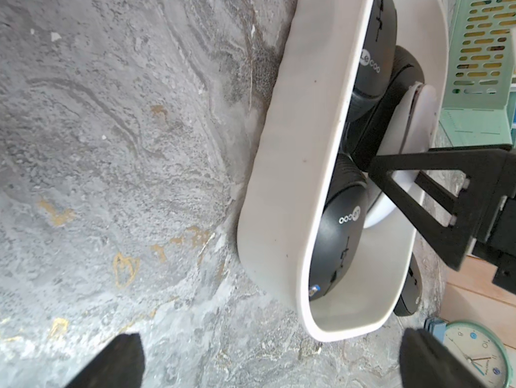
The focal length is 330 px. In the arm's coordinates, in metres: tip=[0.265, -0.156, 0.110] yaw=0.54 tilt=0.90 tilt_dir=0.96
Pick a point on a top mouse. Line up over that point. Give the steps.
Top mouse: at (374, 73)
Where the gripper would land: (117, 247)
Gap right in the image ≈ 0.133 m
Gap up in the image ≈ 0.079 m
Image right, in the arm's axes = (cos(yaw), sin(yaw)) = (cos(0.54), sin(0.54)) = (0.858, 0.514)
Image up, in the arm's axes = (-sin(yaw), cos(yaw)) = (-0.514, 0.858)
Move = gap right * image right + gap up * image up = 0.133 * (0.858, 0.514) + 0.079 * (-0.514, 0.858) = (0.074, 0.136) m
New position = tip + move = (0.265, -0.156) + (0.074, 0.136) = (0.339, -0.020) m
Distance to move = sqrt(0.074^2 + 0.136^2) = 0.155 m
Lined up to begin with (within 0.02 m)? 0.155 >= 0.02, so no
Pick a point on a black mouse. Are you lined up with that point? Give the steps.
Black mouse: at (410, 308)
Where the gripper would land: (117, 247)
Gap right in the image ≈ 0.343 m
Gap up in the image ≈ -0.180 m
Image right, in the arm's axes = (cos(yaw), sin(yaw)) = (cos(0.54), sin(0.54)) = (0.858, 0.514)
Image up, in the arm's axes = (-sin(yaw), cos(yaw)) = (-0.514, 0.858)
Move = gap right * image right + gap up * image up = 0.343 * (0.858, 0.514) + (-0.180) * (-0.514, 0.858) = (0.387, 0.022) m
New position = tip + move = (0.265, -0.156) + (0.387, 0.022) = (0.652, -0.134) m
Distance to move = sqrt(0.387^2 + 0.022^2) = 0.388 m
Lined up (within 0.02 m)? 0.388 >= 0.02, so no
